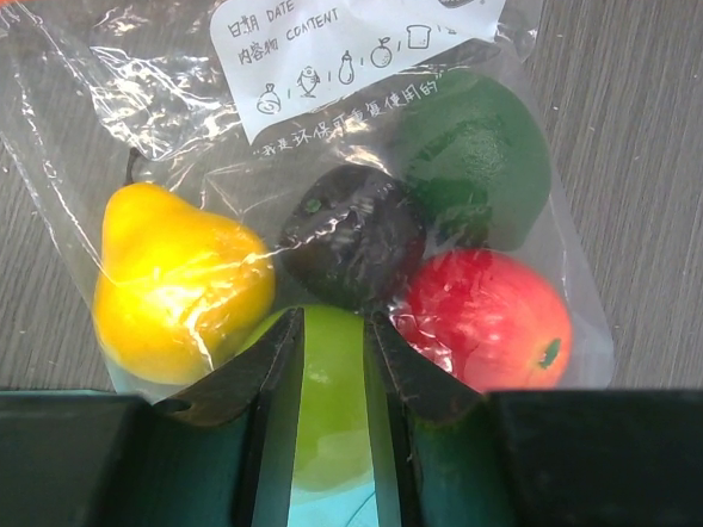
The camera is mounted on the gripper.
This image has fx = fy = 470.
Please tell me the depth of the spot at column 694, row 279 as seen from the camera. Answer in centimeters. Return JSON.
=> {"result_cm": 30.6}
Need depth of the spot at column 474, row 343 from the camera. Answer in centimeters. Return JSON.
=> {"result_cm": 19.4}
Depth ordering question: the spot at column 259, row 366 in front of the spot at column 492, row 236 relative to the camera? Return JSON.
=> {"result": true}
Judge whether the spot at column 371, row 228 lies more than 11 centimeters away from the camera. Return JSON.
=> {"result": true}
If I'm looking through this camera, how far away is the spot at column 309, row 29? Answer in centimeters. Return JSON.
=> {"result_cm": 19.3}
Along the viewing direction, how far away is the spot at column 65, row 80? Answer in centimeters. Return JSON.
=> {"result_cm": 21.7}
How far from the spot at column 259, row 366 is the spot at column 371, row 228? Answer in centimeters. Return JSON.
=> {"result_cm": 11.3}
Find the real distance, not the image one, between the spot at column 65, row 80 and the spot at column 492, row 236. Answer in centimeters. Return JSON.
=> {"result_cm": 21.4}
